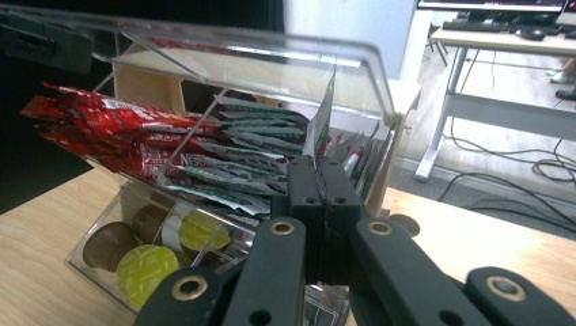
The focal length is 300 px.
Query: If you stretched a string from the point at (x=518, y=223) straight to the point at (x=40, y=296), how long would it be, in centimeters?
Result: 173.9 centimeters
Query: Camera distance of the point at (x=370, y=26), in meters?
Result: 1.626 meters
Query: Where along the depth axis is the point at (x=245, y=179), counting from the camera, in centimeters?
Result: 18.5 centimeters
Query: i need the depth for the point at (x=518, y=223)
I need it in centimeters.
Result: 138.8 centimeters
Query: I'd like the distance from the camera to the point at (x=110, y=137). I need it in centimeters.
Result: 19.2 centimeters
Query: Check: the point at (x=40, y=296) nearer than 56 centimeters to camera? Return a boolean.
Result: true
